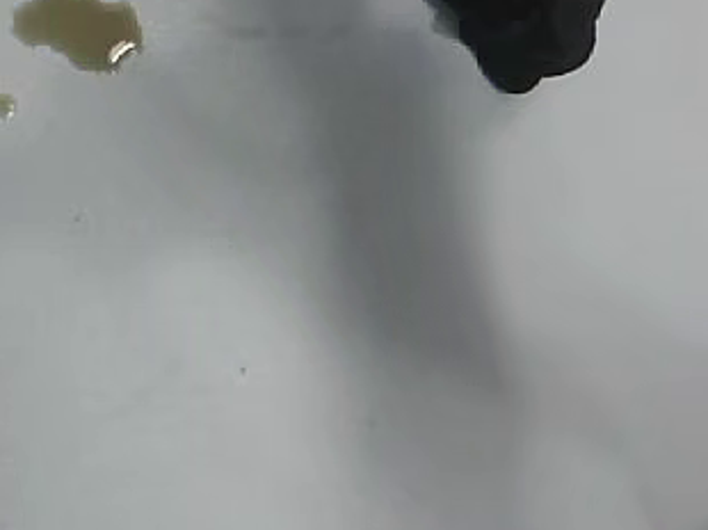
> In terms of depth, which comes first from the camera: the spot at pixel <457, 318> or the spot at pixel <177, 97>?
The spot at pixel <177, 97>
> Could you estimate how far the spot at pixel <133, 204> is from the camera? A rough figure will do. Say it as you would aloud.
Thirty-nine centimetres
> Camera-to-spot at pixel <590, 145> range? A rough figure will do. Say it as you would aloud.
Fifty-one centimetres
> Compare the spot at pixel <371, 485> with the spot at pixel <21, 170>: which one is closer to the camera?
The spot at pixel <21, 170>
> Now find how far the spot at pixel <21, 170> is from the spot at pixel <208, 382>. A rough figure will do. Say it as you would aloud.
Ten centimetres
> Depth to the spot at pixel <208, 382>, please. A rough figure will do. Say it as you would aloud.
Forty-one centimetres
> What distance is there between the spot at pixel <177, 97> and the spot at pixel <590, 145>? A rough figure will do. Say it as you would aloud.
Twenty centimetres
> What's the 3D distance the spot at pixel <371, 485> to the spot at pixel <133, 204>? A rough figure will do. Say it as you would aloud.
Fifteen centimetres
